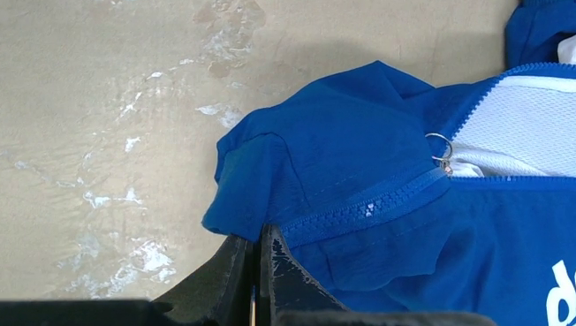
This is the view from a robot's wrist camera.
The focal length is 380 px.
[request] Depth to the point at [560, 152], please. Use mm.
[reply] Estimated at 255 millimeters.
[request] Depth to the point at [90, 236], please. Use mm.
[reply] Estimated at 274 millimeters.
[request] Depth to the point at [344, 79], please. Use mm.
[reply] Estimated at 226 millimeters.
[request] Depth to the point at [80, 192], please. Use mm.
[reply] Estimated at 267 millimeters.
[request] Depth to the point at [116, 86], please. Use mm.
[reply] Estimated at 258 millimeters.
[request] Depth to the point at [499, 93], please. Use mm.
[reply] Estimated at 250 millimeters.
